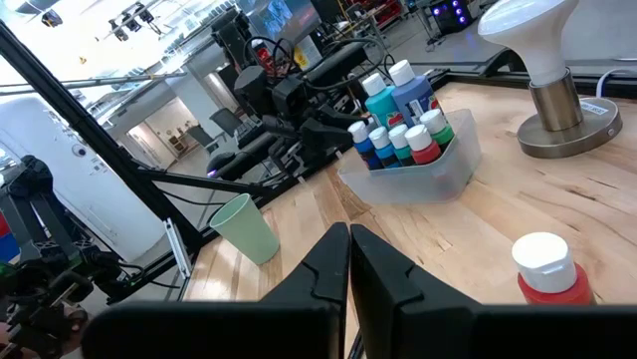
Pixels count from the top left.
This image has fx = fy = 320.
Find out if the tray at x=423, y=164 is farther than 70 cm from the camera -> no
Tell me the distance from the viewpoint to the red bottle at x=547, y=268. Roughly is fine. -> 17 cm
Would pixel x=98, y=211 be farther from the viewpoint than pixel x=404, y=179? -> yes
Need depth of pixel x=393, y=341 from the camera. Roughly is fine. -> 6 cm
